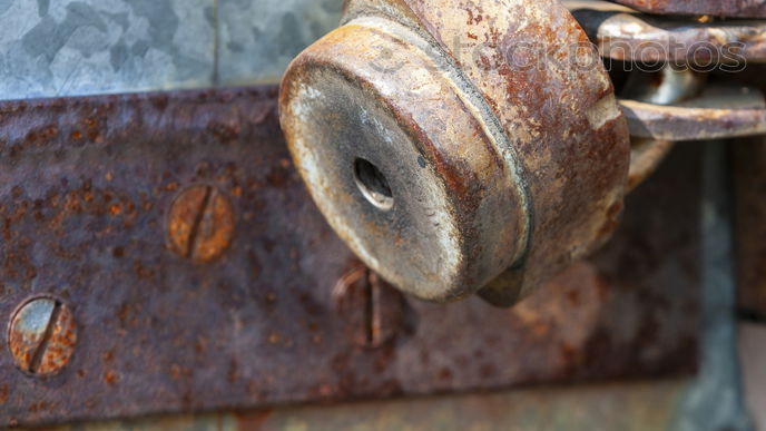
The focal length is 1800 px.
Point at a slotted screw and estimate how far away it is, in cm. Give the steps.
Location: (41, 336)
Opposite edges: (37, 375), (47, 297)
Span in pixels = √((47 − 37)² + (375 − 297)²) = 79 px
Real span ≈ 1.5 cm
Distance from the camera = focal length × real span ÷ span in pixels = 1800 × 1.5 ÷ 79 = 34.2 cm
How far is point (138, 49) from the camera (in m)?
0.35
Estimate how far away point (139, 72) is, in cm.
34.8
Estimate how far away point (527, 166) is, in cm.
30.6
